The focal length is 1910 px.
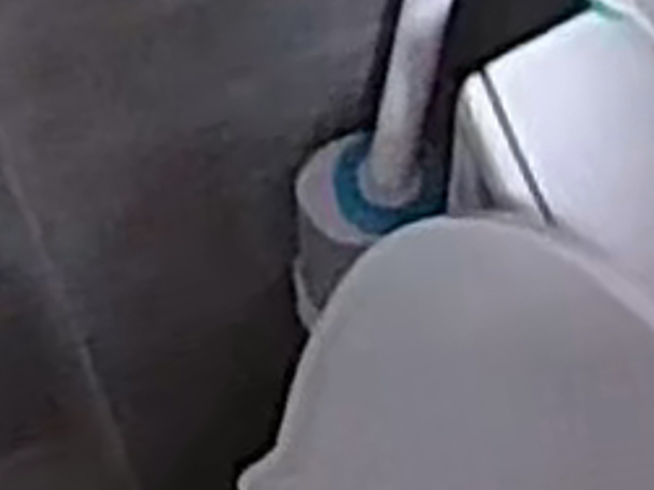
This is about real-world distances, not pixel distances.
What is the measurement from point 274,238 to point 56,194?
0.677ft

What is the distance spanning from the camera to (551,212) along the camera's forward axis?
841mm

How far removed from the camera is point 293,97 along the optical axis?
1119mm

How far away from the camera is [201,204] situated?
1159 mm

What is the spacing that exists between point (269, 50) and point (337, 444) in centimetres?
22.5

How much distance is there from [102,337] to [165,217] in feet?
0.326

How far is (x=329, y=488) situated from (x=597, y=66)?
13.82 inches

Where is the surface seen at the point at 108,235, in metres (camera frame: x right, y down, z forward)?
(-0.128, -0.005, 1.120)

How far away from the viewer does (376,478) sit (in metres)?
1.077

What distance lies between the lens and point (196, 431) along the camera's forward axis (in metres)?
1.375

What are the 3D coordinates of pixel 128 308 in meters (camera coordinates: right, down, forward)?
(-0.124, 0.040, 1.194)

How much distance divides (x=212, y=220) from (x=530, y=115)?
0.359 m

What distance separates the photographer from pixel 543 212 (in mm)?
842

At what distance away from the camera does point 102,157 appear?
104.6 cm

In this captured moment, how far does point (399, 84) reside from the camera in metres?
1.087

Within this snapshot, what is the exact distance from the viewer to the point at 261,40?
1063 millimetres

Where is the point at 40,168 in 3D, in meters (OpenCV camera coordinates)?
(-0.150, -0.040, 1.003)
